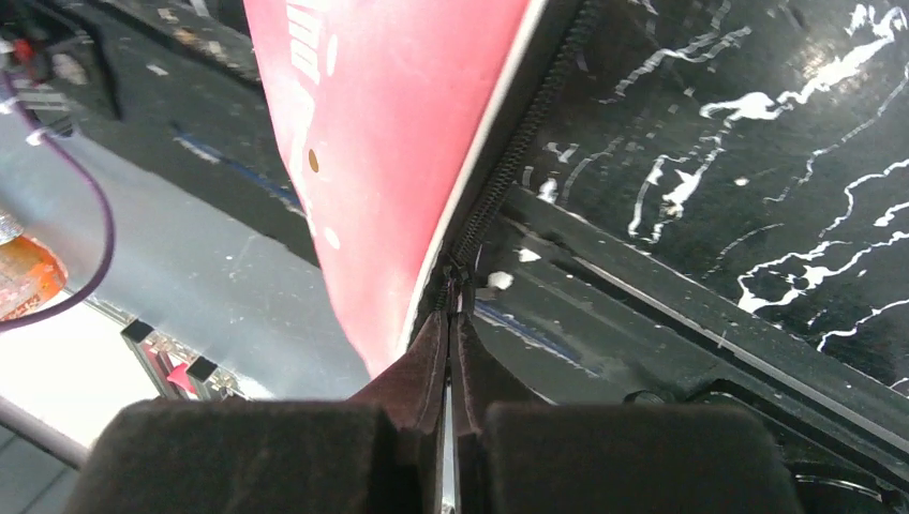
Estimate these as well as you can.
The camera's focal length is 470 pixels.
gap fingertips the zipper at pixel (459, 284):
0.020 m
